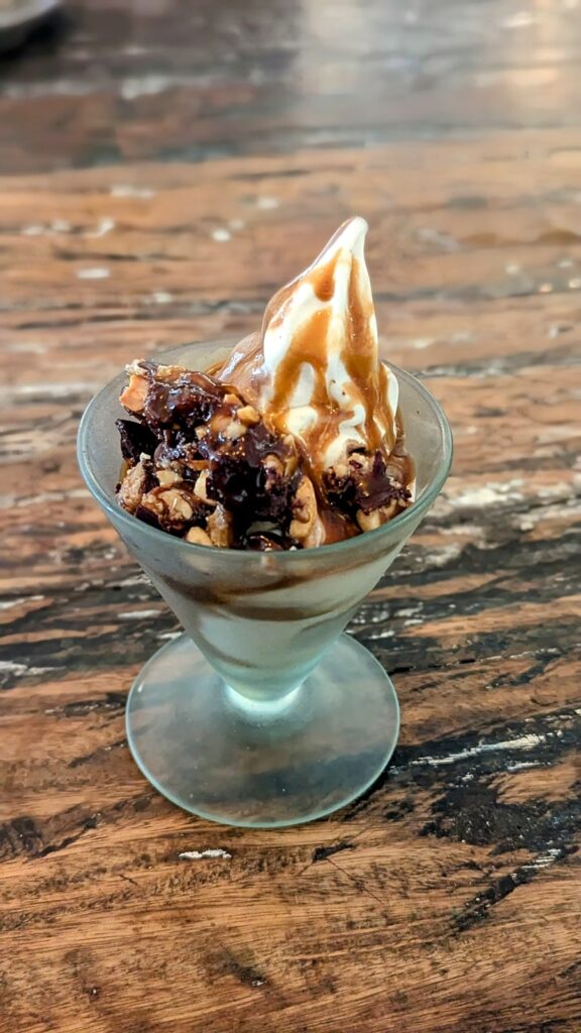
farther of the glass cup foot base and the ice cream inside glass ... the glass cup foot base
